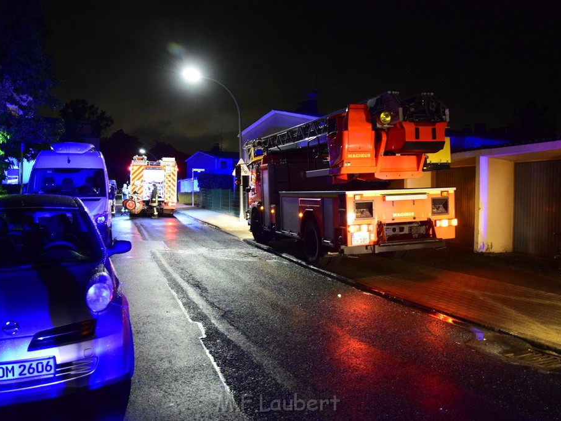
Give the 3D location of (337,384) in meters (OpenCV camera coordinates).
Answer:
(0.52, 1.59, 4.51)

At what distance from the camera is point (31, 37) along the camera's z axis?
2060 cm

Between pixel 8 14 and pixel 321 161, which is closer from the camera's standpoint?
pixel 321 161

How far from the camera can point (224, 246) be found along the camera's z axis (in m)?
14.9

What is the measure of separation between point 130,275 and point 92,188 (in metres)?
4.84

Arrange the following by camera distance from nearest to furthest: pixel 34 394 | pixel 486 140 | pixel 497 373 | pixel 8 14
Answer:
pixel 34 394 → pixel 497 373 → pixel 8 14 → pixel 486 140

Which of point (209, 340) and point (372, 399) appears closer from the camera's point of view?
point (372, 399)

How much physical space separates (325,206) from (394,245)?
1.64 metres

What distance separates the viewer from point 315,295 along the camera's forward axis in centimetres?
825

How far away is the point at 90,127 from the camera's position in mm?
79267

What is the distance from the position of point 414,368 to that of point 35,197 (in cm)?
431

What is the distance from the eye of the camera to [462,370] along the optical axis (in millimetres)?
4940

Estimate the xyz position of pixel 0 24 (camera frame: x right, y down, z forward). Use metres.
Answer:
(-11.16, -7.38, 19.69)

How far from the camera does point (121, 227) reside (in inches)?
832

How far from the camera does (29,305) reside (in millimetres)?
3625

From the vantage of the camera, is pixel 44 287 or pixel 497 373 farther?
pixel 497 373

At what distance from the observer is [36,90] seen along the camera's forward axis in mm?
22235

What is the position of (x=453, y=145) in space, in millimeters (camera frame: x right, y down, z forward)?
(10207, -3816, 29308)

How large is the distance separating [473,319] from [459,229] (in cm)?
727

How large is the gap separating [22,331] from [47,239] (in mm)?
1712

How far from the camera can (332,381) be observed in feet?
15.0

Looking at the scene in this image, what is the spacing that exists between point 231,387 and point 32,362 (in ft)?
5.53

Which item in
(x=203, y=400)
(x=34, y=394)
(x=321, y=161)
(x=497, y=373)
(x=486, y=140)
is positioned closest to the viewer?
(x=34, y=394)
